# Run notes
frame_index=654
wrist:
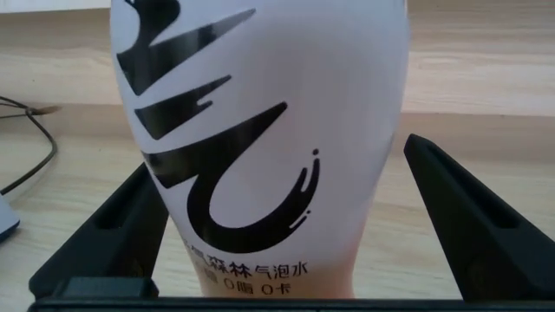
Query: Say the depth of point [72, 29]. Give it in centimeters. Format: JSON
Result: {"estimate_cm": 45.4}
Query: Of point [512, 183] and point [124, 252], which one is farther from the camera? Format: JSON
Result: {"estimate": "point [512, 183]"}
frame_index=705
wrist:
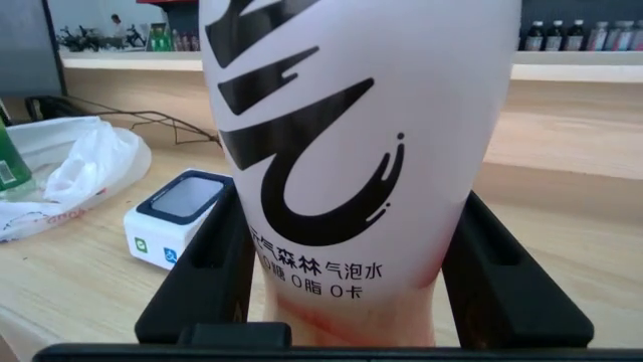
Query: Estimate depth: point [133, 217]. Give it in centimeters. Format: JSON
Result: {"estimate_cm": 34.8}
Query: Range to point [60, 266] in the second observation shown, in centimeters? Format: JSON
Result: {"estimate_cm": 37.3}
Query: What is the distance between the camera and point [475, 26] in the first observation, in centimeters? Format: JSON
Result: {"estimate_cm": 32.5}
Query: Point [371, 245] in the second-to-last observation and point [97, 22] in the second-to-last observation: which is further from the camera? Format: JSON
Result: {"estimate": "point [97, 22] in the second-to-last observation"}
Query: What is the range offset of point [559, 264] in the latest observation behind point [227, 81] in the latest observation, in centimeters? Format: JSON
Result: {"estimate_cm": 25.7}
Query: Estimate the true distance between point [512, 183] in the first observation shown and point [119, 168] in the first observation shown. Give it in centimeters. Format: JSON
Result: {"estimate_cm": 38.2}
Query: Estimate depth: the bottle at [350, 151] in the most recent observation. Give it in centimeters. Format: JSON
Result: {"estimate_cm": 6.4}
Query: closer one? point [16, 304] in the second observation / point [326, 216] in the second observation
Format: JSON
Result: {"estimate": "point [326, 216] in the second observation"}
